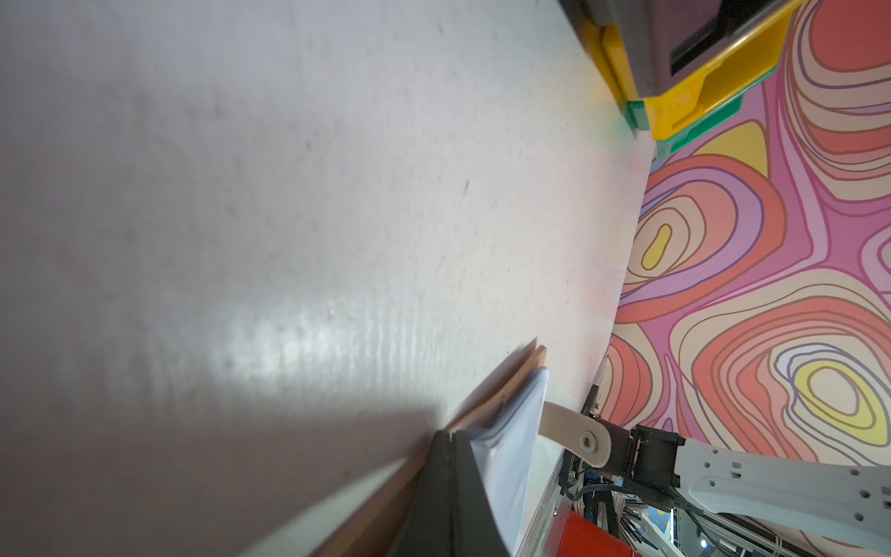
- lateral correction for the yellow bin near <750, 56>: Right.
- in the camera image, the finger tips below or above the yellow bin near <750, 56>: Below.
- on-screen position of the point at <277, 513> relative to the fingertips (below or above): Below.
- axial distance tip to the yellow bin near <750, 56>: 16.2 centimeters.
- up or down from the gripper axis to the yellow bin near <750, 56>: Up.
